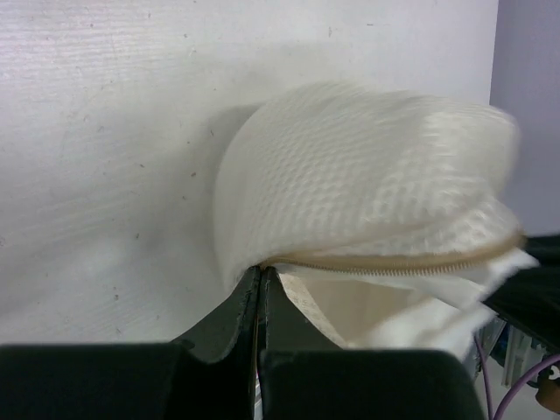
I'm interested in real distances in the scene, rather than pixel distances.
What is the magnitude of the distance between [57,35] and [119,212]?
0.288ft

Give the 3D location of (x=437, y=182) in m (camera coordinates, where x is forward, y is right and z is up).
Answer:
(0.122, 0.055, 0.011)

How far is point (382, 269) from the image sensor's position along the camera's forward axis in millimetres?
123

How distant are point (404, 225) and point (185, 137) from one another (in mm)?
143

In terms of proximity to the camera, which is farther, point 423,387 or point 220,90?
point 220,90

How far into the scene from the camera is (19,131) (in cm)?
14.9

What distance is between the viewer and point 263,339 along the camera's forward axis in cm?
7.7

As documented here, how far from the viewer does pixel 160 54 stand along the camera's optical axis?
18.7 centimetres

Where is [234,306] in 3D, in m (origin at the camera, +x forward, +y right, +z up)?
(0.097, -0.015, -0.027)

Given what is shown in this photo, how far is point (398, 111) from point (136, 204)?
14.6cm

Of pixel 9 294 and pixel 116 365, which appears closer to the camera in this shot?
pixel 116 365

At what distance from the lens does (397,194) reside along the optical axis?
0.405 feet

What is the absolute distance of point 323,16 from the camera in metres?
0.272

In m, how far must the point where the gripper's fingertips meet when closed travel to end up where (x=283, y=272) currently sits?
0.012

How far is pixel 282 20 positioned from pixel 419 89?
0.776 ft

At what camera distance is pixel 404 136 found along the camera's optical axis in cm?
13.7

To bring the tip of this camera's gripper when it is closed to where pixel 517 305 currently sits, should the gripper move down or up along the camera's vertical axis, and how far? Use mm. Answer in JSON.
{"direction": "down", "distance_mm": 19}

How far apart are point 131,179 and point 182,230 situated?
0.045 metres

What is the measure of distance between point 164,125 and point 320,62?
15.0 cm

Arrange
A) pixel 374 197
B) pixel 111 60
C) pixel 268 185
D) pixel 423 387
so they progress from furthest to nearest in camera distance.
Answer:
pixel 111 60 > pixel 268 185 > pixel 374 197 > pixel 423 387

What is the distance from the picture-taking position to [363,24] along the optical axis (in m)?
0.312

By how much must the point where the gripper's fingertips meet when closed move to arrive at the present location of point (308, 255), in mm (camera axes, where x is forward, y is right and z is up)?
(-18, 17, 8)

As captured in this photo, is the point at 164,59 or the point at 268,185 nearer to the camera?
the point at 268,185

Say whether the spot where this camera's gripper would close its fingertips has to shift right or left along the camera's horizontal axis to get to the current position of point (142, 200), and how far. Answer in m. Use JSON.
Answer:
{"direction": "left", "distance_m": 0.074}

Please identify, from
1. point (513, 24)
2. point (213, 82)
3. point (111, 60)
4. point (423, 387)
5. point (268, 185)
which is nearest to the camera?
point (423, 387)

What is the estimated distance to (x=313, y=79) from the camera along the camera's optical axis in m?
0.278

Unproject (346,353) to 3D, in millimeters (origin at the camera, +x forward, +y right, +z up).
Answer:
(33, 6, -14)
